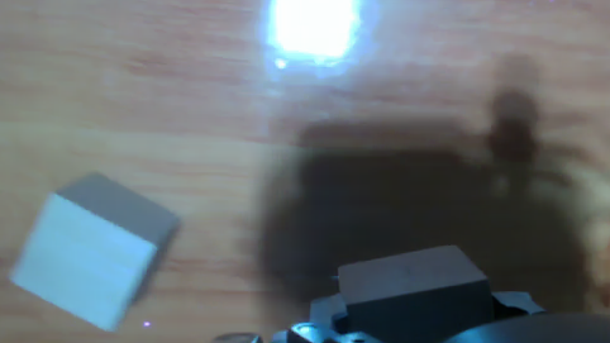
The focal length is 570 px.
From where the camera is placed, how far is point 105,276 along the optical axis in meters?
0.32

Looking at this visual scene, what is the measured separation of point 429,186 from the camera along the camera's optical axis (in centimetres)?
36.2

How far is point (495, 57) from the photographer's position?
347 millimetres

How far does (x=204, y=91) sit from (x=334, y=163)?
0.304 ft

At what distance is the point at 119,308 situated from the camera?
1.047 ft

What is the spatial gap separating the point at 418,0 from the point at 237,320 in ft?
0.77

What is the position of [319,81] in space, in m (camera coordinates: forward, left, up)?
(0.353, -0.009, 0.055)

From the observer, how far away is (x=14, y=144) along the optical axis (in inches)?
14.39

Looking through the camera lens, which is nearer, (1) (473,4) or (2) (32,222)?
(1) (473,4)

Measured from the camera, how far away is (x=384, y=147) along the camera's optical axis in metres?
0.36

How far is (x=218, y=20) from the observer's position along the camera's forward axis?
1.144ft

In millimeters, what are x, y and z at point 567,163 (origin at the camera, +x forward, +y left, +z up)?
(357, -165, 5)

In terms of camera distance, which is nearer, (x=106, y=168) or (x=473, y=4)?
(x=473, y=4)

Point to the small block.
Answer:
(413,287)

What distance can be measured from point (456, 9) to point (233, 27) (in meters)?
0.13

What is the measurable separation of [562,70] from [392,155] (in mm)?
114

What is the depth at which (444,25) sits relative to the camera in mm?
345
